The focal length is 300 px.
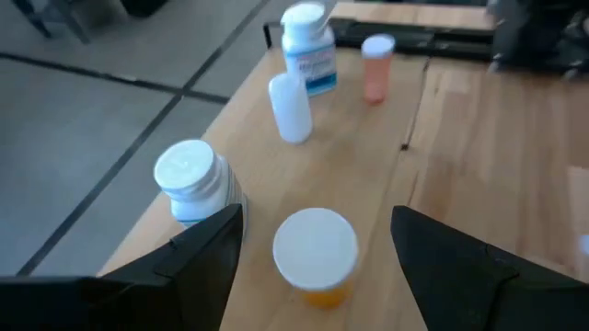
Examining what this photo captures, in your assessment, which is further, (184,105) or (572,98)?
(184,105)

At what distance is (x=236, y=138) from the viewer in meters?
0.310

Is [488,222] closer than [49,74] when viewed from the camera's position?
Yes

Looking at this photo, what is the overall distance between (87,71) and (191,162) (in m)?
2.925

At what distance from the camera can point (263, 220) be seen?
248 millimetres

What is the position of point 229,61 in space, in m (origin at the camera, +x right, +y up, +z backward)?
(-0.497, 0.795, -2.207)

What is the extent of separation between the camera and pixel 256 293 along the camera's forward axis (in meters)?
0.214

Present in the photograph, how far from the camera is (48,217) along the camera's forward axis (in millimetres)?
1591

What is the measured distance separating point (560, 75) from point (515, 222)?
29.9cm

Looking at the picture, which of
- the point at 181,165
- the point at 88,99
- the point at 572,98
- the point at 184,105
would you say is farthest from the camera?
the point at 88,99

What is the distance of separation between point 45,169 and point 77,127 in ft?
1.169

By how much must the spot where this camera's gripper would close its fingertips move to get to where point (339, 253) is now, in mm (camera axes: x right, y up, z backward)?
(12, -25, -46)

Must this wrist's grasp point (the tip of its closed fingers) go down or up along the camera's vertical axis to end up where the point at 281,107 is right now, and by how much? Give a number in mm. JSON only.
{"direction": "up", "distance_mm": 72}

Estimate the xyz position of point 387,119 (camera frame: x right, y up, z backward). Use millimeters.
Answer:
(90, 47, -292)

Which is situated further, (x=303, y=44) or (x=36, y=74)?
(x=36, y=74)

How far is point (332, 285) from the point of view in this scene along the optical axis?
148 millimetres

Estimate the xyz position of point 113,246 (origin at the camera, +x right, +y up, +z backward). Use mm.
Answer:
(-877, -378, -1418)

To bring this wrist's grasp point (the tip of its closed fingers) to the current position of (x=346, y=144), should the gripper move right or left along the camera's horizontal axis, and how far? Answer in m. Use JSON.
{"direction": "right", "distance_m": 0.037}

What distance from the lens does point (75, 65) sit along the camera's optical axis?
2538 millimetres

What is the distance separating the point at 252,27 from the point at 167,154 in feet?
8.378

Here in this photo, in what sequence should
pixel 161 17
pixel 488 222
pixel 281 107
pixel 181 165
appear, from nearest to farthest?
pixel 181 165 < pixel 281 107 < pixel 488 222 < pixel 161 17

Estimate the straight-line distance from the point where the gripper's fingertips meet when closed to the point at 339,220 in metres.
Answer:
0.059

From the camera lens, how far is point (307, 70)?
0.983 feet

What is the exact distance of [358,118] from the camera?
29.9 cm

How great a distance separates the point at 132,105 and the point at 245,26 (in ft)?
3.650

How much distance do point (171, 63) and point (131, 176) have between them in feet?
3.543

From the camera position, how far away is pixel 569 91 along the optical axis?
46.1 centimetres
